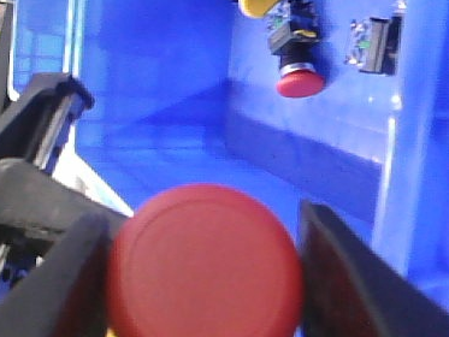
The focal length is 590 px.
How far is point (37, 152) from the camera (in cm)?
21.2
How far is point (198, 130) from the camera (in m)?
0.582
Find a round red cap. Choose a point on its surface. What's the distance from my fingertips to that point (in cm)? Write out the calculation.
Where the fingertips would meet: at (204, 253), depth ≈ 11.7 cm
Round red cap: at (206, 285), depth ≈ 9.9 cm
Ahead = object depth - fingertip depth = 9.9 - 11.7 = -1.8 cm
Right of the fingertips ≈ 0.0 cm
Down from the fingertips ≈ 0.0 cm
Distance = √(ahead² + right² + down²) = √((-1.8)² + 0.0² + 0.0²) = 1.8 cm
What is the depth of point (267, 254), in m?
0.103
